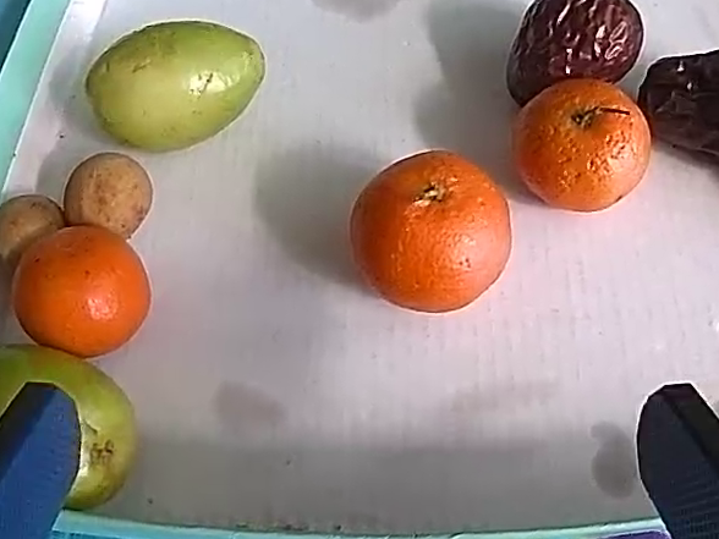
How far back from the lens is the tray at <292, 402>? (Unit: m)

0.180 m

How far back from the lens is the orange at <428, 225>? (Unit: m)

0.168 m

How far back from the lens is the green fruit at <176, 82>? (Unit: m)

0.203 m

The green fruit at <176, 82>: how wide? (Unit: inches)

1.4 in

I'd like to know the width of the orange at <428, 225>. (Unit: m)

0.038 m

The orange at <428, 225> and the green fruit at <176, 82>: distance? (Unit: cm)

8.3 cm

